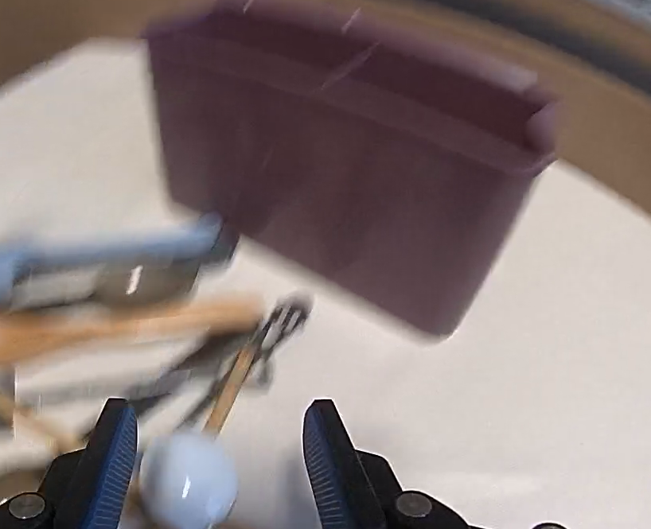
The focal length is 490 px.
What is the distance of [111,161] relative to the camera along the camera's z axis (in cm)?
29.9

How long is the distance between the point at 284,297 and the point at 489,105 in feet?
0.45

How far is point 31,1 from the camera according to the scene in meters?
0.44

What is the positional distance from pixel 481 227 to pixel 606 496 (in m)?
0.14

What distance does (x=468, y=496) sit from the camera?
0.18 meters

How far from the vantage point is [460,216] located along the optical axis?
0.590 ft

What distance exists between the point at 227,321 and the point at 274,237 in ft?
0.16

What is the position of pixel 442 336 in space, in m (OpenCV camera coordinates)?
(0.058, 0.034, 0.232)

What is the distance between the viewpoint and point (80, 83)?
380mm

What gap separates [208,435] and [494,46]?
1.076 feet

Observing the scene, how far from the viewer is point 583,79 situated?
0.32 meters

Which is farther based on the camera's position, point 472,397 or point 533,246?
point 533,246

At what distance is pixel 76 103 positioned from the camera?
1.163ft

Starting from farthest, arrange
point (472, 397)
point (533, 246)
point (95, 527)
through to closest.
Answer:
1. point (533, 246)
2. point (472, 397)
3. point (95, 527)

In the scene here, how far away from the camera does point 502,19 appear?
1.045 feet

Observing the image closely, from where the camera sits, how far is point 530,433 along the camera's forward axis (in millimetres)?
204

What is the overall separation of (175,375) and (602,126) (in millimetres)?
350

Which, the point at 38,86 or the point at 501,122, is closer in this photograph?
the point at 501,122

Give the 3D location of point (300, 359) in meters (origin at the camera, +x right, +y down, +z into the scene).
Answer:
(-0.011, 0.042, 0.215)

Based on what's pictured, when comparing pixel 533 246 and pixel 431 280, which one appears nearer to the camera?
pixel 431 280

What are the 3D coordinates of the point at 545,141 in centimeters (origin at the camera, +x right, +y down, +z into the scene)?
(8.8, -4.8, 17.5)

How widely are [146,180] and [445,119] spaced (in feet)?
0.60

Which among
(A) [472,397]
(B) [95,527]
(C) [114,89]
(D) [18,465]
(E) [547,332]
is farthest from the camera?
(C) [114,89]
